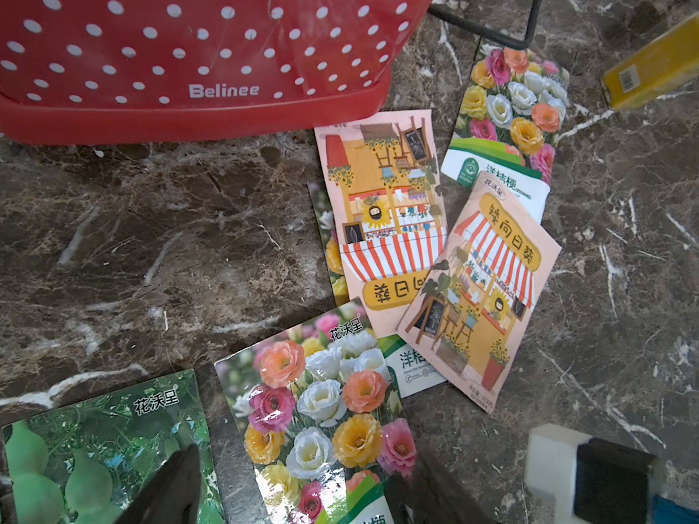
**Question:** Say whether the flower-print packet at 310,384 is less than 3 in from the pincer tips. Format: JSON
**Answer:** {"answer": false}

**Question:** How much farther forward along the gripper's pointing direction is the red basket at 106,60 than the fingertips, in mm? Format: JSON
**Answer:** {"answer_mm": 136}

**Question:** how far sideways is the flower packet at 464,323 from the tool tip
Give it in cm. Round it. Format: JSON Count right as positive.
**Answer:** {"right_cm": 14}

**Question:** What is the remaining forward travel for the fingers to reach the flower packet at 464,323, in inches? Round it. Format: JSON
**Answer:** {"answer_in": 7}

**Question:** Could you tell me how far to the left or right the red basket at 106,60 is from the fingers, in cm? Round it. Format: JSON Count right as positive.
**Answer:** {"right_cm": -10}

